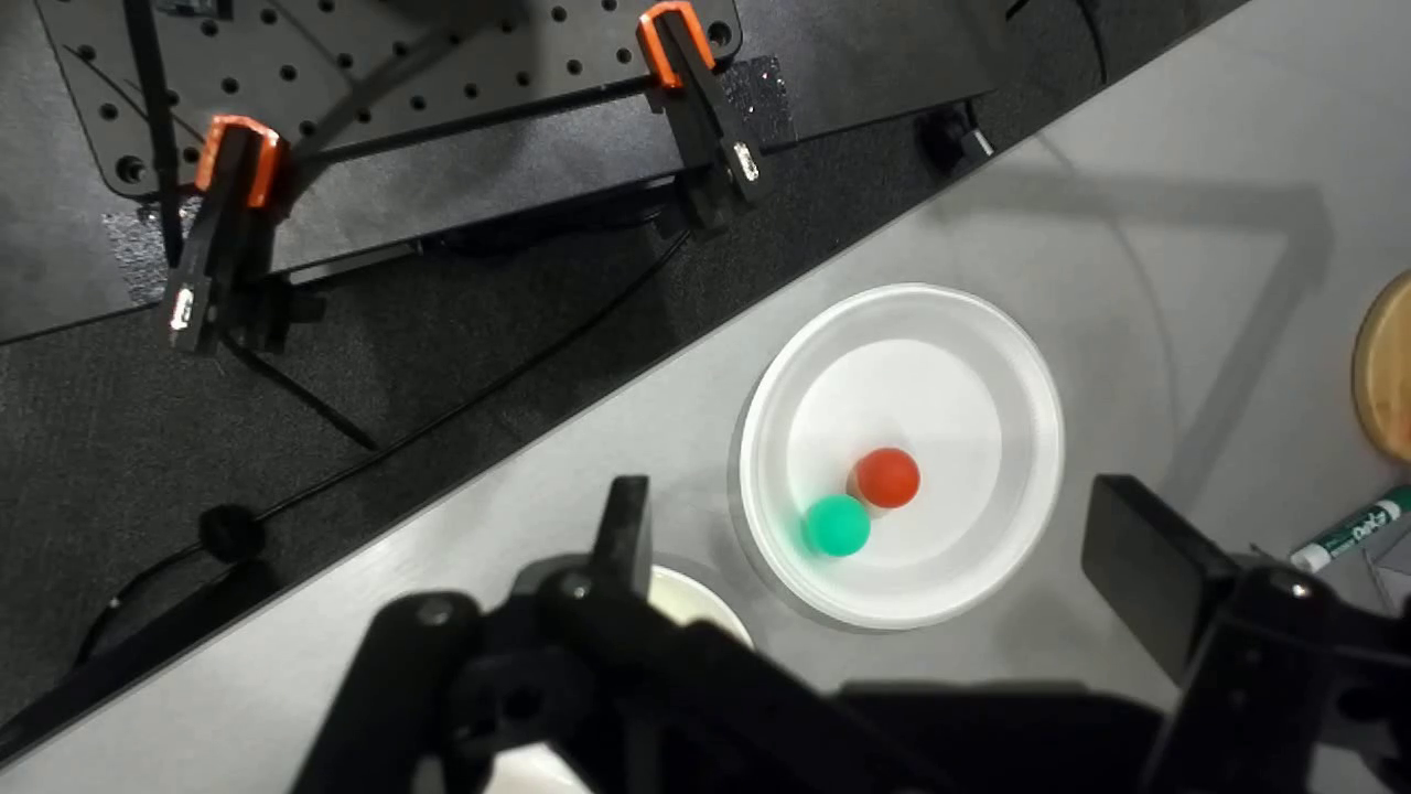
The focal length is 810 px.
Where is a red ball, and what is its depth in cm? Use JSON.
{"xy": [884, 472], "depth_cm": 50.2}
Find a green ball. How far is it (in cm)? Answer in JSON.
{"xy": [835, 522], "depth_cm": 49.6}
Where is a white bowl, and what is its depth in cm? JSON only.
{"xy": [908, 371], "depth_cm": 53.3}
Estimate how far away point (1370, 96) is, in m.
0.60
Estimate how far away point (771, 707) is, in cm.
8.5
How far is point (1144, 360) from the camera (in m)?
0.57
